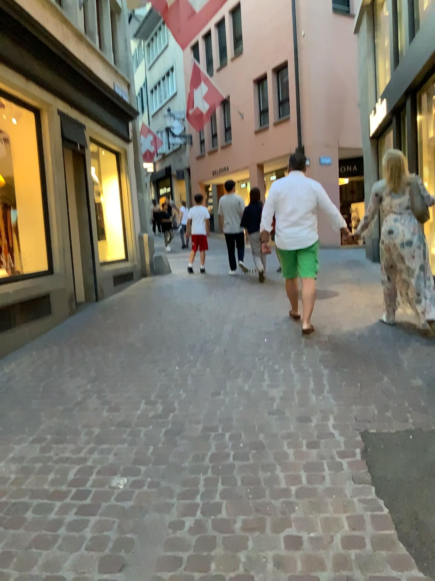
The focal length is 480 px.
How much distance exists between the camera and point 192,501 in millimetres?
2201

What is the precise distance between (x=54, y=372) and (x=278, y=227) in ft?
8.11

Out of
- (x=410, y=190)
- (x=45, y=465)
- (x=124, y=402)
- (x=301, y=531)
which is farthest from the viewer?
(x=410, y=190)

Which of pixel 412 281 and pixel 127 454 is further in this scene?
pixel 412 281

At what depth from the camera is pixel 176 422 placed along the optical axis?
305 cm

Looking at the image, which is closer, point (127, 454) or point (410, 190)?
point (127, 454)

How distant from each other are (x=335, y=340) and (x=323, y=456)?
211 cm

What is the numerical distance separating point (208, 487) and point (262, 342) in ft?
8.02

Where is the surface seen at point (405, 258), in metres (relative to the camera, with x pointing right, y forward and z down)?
(1.74, 4.43, -0.23)

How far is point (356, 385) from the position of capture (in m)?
3.39

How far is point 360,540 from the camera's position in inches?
73.0

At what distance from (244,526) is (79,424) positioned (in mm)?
1497

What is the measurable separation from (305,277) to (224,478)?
2857 mm

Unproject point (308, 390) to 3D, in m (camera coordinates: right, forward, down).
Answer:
(0.65, 3.40, 0.75)

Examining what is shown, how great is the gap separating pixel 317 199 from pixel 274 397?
2.18 m

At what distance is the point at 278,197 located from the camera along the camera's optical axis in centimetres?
471

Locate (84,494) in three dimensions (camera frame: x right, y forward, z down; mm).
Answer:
(-638, 2318, 1011)

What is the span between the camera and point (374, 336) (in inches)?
177

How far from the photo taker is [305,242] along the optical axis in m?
4.72

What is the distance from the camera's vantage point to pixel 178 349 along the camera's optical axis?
15.2ft

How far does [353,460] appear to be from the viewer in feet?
7.99

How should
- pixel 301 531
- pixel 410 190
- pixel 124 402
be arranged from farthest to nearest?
pixel 410 190 → pixel 124 402 → pixel 301 531

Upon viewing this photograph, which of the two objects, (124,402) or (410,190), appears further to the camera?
(410,190)
